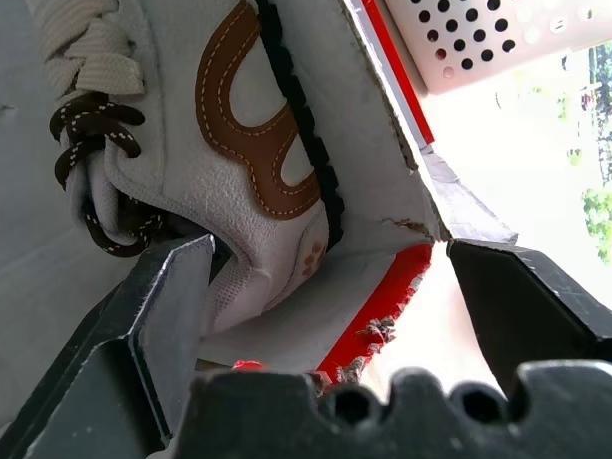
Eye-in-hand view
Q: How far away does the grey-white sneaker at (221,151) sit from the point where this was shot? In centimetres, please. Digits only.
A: 11.3
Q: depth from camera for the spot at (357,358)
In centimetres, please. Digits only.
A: 9.8
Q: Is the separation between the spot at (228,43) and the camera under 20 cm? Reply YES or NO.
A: YES
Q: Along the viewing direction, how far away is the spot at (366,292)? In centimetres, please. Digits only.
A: 11.8
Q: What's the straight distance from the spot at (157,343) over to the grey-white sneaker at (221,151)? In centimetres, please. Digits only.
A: 6.3
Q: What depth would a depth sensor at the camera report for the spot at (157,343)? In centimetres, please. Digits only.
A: 6.5
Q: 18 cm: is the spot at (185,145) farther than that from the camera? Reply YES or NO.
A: NO
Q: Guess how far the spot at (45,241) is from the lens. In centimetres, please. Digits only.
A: 13.2
